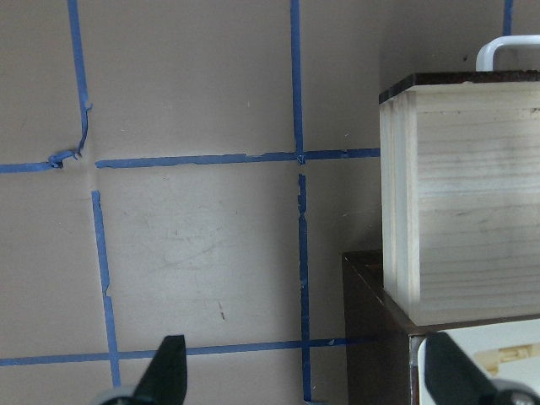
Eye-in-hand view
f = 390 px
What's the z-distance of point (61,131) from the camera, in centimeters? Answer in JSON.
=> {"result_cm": 44.3}
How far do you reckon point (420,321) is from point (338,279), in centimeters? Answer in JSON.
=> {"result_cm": 19.4}
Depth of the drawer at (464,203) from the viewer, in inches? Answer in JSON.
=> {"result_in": 14.0}
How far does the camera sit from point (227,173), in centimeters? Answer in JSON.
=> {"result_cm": 46.0}
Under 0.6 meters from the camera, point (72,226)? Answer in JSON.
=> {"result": true}
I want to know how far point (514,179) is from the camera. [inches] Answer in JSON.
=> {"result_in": 14.0}
